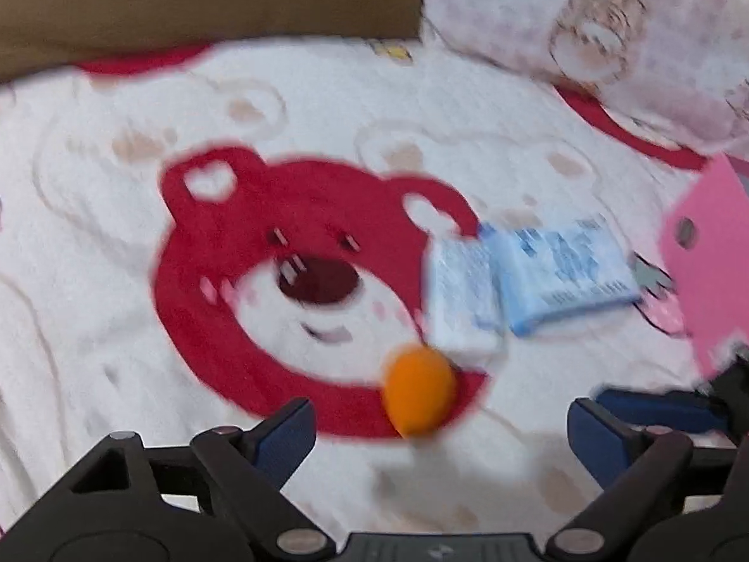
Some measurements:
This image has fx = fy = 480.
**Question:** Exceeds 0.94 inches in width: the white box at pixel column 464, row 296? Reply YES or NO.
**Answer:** YES

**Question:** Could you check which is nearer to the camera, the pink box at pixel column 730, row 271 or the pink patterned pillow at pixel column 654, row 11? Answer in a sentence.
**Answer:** Of the pink box at pixel column 730, row 271 and the pink patterned pillow at pixel column 654, row 11, nearest the camera position is the pink box.

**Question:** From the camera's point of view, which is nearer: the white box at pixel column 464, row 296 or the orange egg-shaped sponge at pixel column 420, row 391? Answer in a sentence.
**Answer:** Between the white box at pixel column 464, row 296 and the orange egg-shaped sponge at pixel column 420, row 391, the one more in the foreground is the orange egg-shaped sponge.

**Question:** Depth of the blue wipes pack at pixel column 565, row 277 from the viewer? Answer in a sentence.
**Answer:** Relative to the camera, the blue wipes pack at pixel column 565, row 277 sits at a depth of 13.0 inches.

